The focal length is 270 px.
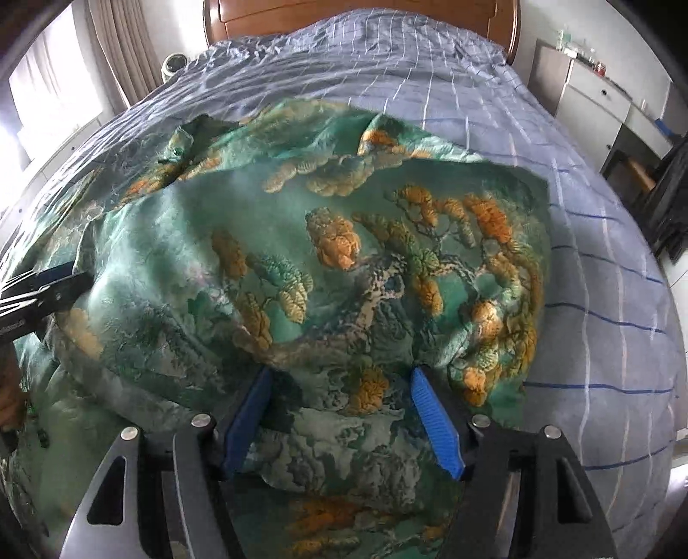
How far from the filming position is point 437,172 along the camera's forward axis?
4.64 inches

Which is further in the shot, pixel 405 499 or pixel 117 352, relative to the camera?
pixel 117 352

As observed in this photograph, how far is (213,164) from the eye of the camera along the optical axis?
190mm

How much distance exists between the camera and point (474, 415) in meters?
0.07

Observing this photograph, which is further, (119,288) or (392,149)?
(392,149)

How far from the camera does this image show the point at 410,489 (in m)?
0.08

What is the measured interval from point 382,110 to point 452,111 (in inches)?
4.18

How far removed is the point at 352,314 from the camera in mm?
101

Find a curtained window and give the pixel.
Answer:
[120, 47]

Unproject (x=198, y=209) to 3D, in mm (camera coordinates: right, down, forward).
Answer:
(-77, -48, 125)

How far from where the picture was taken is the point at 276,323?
0.10m

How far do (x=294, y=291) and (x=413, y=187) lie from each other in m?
0.07

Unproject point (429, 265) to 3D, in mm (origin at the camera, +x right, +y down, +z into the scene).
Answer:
(38, -13, 105)

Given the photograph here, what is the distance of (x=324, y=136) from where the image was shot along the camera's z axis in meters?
0.18

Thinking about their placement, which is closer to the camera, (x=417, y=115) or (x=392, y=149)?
(x=392, y=149)

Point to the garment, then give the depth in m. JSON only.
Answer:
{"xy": [344, 257], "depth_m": 0.106}

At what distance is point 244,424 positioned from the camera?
2.88 inches

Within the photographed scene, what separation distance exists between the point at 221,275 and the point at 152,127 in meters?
0.47

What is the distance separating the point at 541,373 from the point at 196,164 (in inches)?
12.36
